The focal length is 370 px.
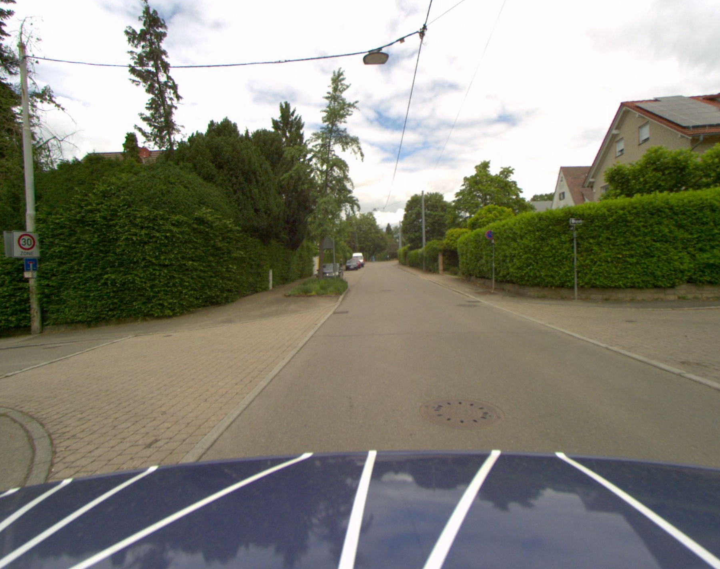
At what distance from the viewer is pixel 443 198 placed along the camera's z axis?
56.6 m

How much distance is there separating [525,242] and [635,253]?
347 centimetres

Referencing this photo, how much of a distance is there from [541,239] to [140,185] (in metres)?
14.4

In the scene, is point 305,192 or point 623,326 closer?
point 623,326

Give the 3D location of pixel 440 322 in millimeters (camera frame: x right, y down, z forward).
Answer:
(2140, 985, 9580)

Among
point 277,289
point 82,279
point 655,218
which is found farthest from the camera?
point 277,289

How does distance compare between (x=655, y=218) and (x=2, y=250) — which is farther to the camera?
(x=2, y=250)

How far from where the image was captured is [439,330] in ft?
27.7

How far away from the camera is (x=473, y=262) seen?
21.3 meters

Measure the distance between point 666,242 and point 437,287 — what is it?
1084cm

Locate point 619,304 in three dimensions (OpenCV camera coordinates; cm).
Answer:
(819, 63, 1121)

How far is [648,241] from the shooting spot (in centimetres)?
1099

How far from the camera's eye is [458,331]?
27.5 feet

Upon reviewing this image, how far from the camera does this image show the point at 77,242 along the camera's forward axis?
481 inches

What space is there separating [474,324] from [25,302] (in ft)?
46.3

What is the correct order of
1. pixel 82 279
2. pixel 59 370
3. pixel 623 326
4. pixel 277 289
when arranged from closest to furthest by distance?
pixel 59 370, pixel 623 326, pixel 82 279, pixel 277 289

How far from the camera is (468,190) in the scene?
3599 centimetres

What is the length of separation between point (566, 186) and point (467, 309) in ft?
168

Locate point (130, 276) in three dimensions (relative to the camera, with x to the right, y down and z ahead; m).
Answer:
(-7.65, -0.30, 12.52)

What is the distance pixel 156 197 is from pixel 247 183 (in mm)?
4614

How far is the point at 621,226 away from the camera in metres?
11.3

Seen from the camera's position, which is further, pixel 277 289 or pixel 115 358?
pixel 277 289

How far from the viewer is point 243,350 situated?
316 inches
